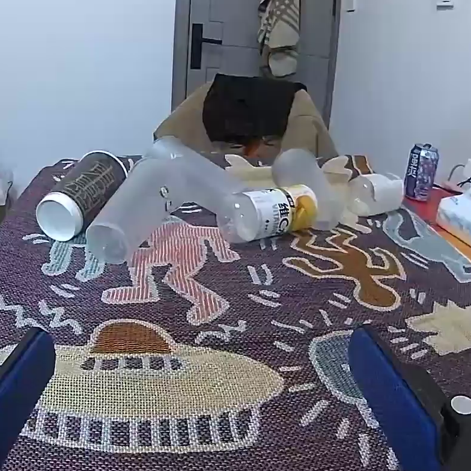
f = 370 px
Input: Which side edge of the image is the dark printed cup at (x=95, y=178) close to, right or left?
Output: left
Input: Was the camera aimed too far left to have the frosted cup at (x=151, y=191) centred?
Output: no
